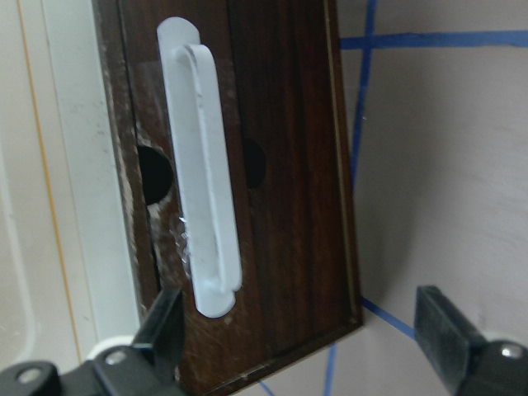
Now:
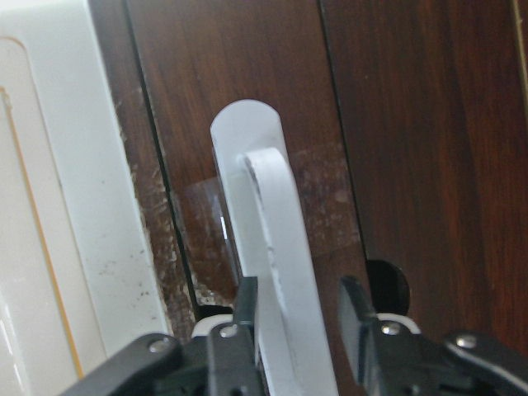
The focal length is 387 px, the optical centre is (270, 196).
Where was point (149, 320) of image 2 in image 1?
[102, 152]
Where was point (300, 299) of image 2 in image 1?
[216, 127]
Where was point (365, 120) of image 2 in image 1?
[247, 52]
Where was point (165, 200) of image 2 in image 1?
[124, 68]
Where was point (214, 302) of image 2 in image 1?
[150, 144]
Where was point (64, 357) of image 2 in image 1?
[36, 167]
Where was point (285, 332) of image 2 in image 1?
[206, 146]
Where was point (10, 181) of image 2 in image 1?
[9, 29]
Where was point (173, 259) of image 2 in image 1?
[126, 108]
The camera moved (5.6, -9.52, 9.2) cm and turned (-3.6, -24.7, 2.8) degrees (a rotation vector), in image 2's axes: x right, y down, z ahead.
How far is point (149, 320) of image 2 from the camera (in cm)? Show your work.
In image 1: (102, 152)
Lens distortion: small
Without the rotation = (102, 152) rotated by (3.6, 24.7, -2.8) degrees = (275, 135)
Disparity in y = 135 - 320 = -185 px
Pixels from centre = 135 - 196 = -61 px
Depth = (focal length * move down - pixels from centre * move ahead) / disparity = (387 * (-9.52) - (-61) * 9.2) / (-185) = (-3684.24 - (-561.2)) / (-185) = -3123.04 / (-185) = 16.9 cm
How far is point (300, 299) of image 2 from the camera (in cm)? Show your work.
In image 1: (216, 127)
Lens distortion: small
Without the rotation = (216, 127) rotated by (3.6, 24.7, -2.8) degrees = (383, 97)
Disparity in y = 97 - 299 = -202 px
Pixels from centre = 97 - 196 = -99 px
Depth = (focal length * move down - pixels from centre * move ahead) / disparity = (387 * (-9.52) - (-99) * 9.2) / (-202) = (-3684.24 - (-910.8)) / (-202) = -2773.44 / (-202) = 13.7 cm
